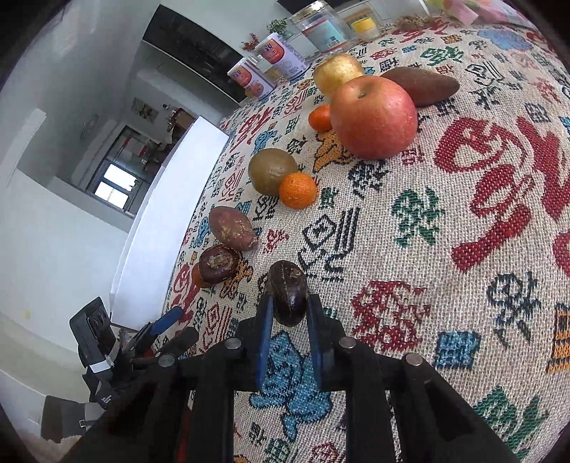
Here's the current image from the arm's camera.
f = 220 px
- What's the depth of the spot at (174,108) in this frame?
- 134.9 inches.
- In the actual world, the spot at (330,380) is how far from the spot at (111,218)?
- 151.9 inches.
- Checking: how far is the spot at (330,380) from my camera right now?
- 2.5 inches.
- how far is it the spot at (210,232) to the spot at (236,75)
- 15.9 inches.
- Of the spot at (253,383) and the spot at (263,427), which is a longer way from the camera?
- The spot at (263,427).
